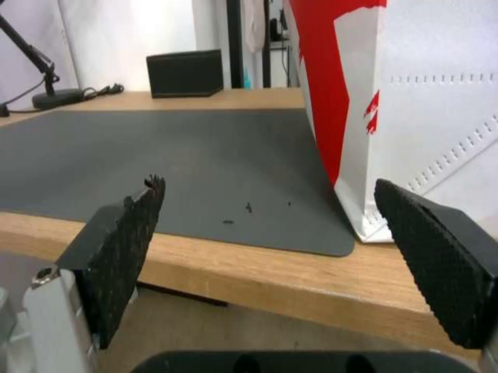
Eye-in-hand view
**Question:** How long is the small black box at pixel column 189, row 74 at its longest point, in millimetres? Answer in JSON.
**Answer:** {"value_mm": 228}

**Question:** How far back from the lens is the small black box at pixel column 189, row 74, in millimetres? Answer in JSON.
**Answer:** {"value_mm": 751}

